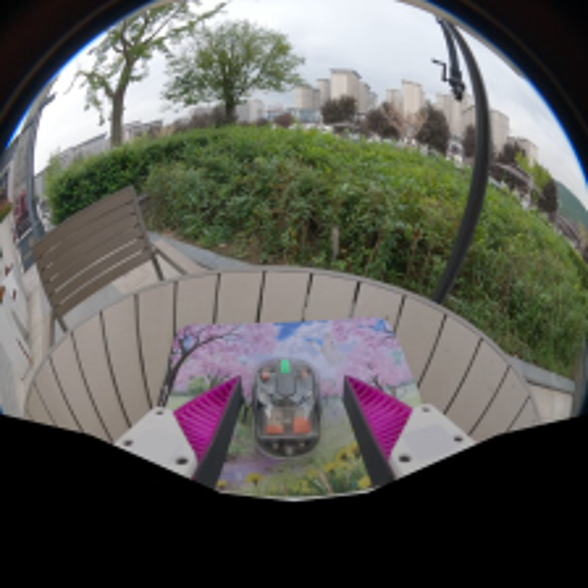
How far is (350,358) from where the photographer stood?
241 mm

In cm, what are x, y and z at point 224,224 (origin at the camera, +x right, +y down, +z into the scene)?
(-64.5, -63.4, 198.8)

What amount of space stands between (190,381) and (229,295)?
14.3cm

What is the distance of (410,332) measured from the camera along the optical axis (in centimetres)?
27.2

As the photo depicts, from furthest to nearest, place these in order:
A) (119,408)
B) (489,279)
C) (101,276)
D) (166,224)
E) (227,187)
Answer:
(166,224) > (227,187) > (489,279) > (101,276) > (119,408)

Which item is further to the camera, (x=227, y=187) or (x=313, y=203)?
(x=227, y=187)

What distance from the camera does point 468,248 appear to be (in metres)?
0.541

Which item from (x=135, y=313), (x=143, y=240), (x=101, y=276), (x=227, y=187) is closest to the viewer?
(x=135, y=313)

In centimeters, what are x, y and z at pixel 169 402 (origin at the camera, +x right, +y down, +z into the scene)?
(-12.6, 11.1, 18.7)

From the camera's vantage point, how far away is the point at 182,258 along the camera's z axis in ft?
2.104

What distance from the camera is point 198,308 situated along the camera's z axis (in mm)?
297

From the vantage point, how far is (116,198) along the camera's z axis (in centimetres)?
57.4

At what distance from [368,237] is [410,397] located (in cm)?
129.8

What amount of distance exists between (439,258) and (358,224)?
55.5cm

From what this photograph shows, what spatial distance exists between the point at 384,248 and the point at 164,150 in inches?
130.99

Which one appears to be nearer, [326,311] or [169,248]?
[326,311]

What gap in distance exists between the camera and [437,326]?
0.912ft

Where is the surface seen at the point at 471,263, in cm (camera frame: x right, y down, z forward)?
(113.3, -18.8, 113.6)

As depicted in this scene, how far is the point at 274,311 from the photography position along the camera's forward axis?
0.298 metres

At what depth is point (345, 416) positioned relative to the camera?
0.189 meters

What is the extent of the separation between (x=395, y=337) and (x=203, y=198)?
7.064ft

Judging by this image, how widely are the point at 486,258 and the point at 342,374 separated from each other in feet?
4.866
